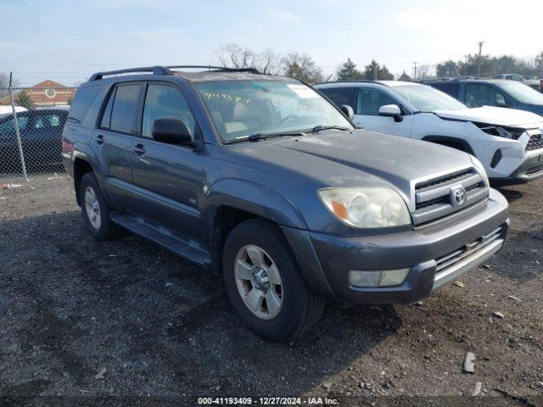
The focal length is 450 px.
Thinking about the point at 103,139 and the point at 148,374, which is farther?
the point at 103,139

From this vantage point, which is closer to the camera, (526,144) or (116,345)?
(116,345)

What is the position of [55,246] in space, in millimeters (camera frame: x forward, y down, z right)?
(5266, 506, -2551)

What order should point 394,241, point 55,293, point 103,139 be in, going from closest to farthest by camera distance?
point 394,241 < point 55,293 < point 103,139

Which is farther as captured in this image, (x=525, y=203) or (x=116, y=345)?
(x=525, y=203)

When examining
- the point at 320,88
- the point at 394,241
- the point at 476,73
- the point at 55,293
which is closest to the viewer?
the point at 394,241

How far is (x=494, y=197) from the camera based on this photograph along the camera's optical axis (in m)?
3.48

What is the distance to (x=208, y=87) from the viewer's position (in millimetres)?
3764

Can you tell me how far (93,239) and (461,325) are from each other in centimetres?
419

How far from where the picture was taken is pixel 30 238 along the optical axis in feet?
18.3

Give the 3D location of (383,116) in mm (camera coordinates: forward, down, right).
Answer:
(7152, -1396, 1804)

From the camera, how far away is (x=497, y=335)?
312 centimetres

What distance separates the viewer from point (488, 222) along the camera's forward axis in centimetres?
310

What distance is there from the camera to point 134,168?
4238mm

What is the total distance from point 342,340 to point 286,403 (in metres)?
0.73

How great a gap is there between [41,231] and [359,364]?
4.72 m

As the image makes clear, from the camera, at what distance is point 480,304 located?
11.6 feet

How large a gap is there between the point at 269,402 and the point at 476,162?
238 cm

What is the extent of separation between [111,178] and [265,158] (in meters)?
2.33

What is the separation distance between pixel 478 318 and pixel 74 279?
141 inches

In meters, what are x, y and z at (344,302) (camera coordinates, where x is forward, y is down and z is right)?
(2.70, 0.60, 0.44)

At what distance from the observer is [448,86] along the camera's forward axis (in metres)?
9.84

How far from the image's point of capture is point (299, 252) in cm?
267
